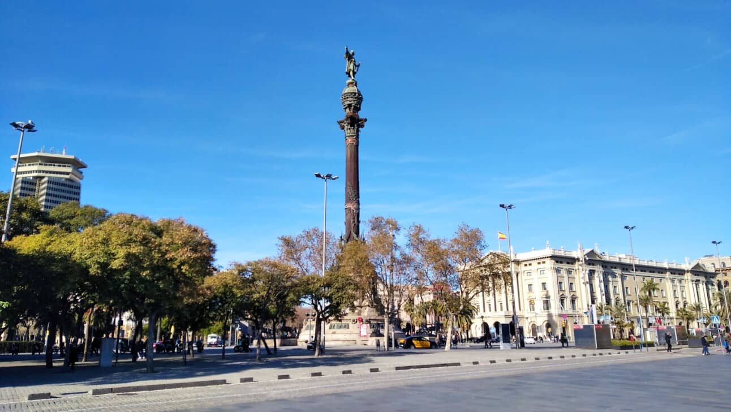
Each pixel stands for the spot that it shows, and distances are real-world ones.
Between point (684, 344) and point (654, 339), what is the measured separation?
115 inches

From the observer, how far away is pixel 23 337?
257 ft

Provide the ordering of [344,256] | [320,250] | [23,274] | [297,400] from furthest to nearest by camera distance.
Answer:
[320,250] → [344,256] → [23,274] → [297,400]

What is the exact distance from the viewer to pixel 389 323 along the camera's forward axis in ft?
160

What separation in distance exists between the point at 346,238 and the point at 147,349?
3611cm

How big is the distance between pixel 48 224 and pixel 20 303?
64.6 ft

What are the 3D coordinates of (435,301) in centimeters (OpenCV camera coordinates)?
(656, 893, 4844)

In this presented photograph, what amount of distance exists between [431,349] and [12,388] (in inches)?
1497

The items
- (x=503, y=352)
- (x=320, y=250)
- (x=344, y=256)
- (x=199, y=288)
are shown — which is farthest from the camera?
(x=320, y=250)

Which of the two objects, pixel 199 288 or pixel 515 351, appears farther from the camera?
pixel 515 351

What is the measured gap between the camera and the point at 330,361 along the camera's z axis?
31.2 metres

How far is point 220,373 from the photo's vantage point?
2438 centimetres

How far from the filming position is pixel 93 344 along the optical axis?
140ft

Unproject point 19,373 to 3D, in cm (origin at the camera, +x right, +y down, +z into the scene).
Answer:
(-1708, 828, 2567)

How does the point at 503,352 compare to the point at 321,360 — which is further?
the point at 503,352

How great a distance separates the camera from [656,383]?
58.2 feet

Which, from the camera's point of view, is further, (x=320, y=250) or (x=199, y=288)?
(x=320, y=250)

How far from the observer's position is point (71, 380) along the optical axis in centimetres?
2216

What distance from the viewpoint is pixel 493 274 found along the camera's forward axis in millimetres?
47406

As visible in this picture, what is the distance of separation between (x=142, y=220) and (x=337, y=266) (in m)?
22.5

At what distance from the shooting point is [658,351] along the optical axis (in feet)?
145

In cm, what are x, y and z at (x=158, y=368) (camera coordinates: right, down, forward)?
(-1151, 899, 2886)

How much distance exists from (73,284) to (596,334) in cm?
3986
